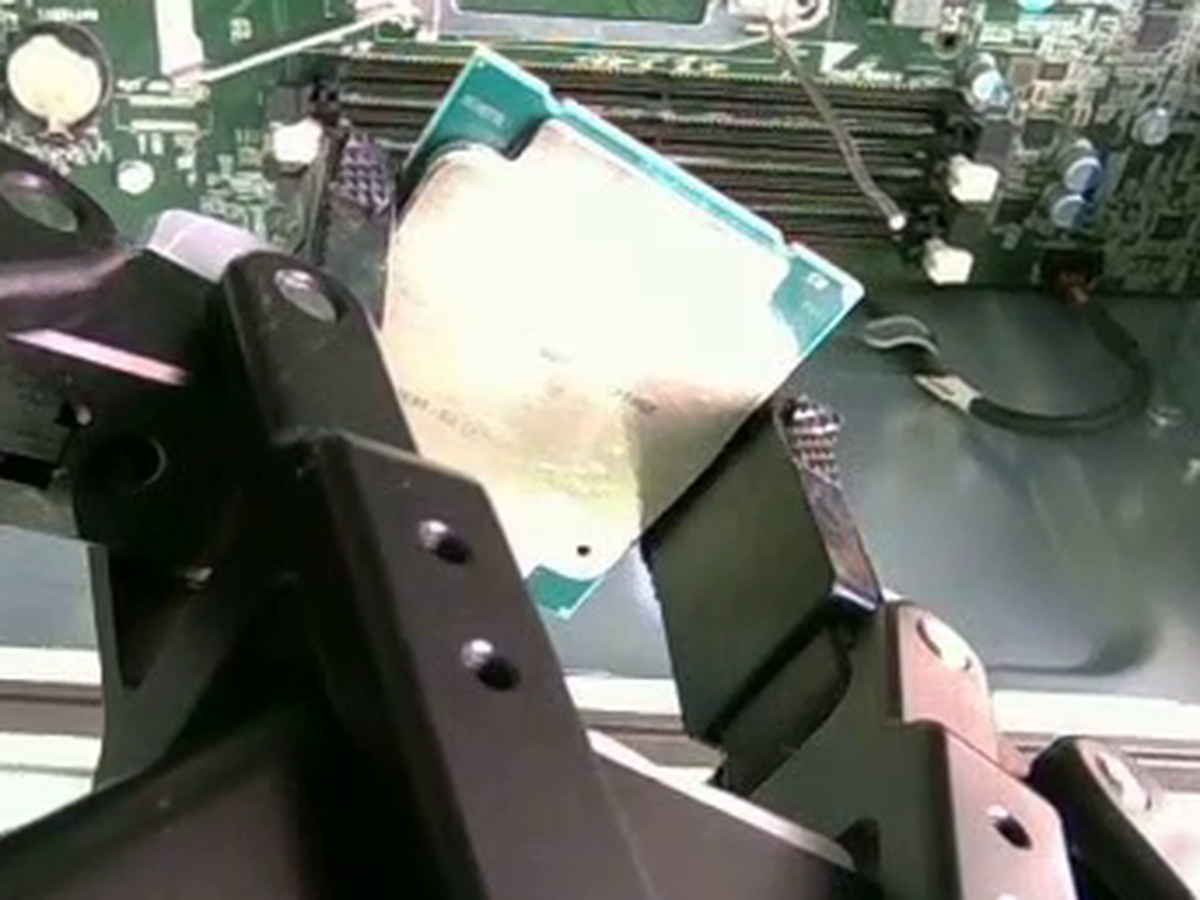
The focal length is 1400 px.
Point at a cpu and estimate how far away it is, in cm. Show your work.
Position in the image: (579, 337)
Edges: (407, 175), (711, 455)
Apparent span = √((711 - 407)² + (455 - 175)²) = 413 px
True span ≈ 4.5 cm
Depth = focal length × true span / apparent span = 1400 × 4.5 / 413 = 15.3 cm
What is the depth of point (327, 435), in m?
0.098
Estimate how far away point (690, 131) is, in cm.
30.8
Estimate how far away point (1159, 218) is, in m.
0.319
